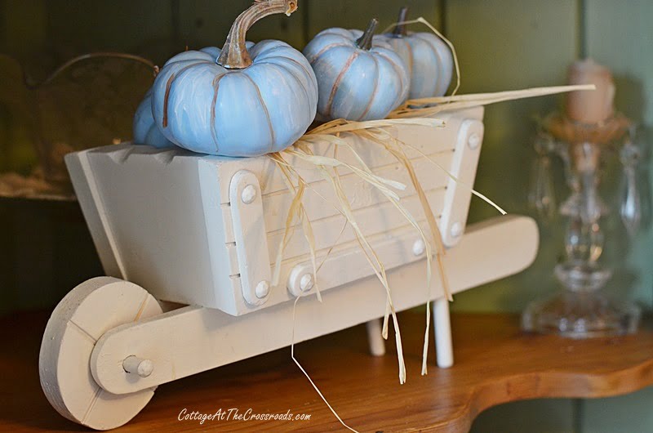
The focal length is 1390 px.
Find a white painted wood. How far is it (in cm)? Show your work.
Location: (335, 310)
Endpoints: (94, 372), (535, 245)
Apparent size = √((535 − 94)² + (372 − 245)²) = 459 px
True size ≈ 34.0 cm
Depth = focal length × true size / apparent size = 1390 × 34.0 / 459 = 103.0 cm
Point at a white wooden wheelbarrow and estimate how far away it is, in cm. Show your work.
Location: (235, 259)
Endpoints: (51, 316), (529, 218)
Apparent size = √((529 − 51)² + (316 − 218)²) = 488 px
True size ≈ 35.0 cm
Depth = focal length × true size / apparent size = 1390 × 35.0 / 488 = 99.7 cm
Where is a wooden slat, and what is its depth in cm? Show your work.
Location: (353, 189)
Endpoints: (225, 224), (449, 165)
Apparent size = √((449 − 225)² + (224 − 165)²) = 232 px
True size ≈ 16.9 cm
Depth = focal length × true size / apparent size = 1390 × 16.9 / 232 = 101.3 cm
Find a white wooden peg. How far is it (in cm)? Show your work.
Location: (442, 333)
Endpoints: (440, 297), (446, 368)
Apparent size = √((446 − 440)² + (368 − 297)²) = 71 px
True size ≈ 5.8 cm
Depth = focal length × true size / apparent size = 1390 × 5.8 / 71 = 113.5 cm
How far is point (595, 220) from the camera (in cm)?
129.3
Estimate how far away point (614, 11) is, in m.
1.298
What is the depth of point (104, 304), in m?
0.970
